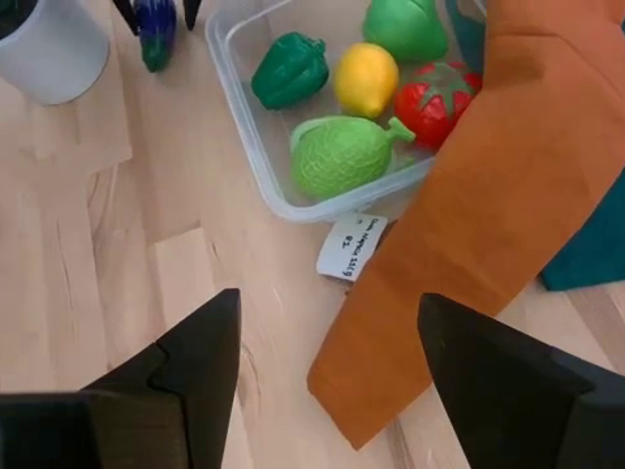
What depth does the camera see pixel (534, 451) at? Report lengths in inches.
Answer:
2.7 inches.
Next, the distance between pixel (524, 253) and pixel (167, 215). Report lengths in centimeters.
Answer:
24.2 centimeters.
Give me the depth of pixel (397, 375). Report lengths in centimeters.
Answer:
23.2 centimeters.
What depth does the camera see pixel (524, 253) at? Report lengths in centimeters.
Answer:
21.8 centimeters.
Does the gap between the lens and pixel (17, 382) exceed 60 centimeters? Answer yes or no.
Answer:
No.
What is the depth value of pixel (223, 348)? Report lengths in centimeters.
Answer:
8.1 centimeters.
